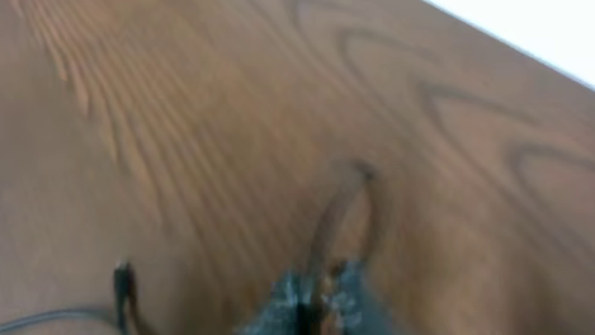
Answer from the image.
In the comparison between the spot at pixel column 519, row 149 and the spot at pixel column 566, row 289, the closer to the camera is the spot at pixel column 566, row 289.
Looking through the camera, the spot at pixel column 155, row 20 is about 46.8 cm away.
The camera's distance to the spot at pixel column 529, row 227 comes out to 28.0 cm.
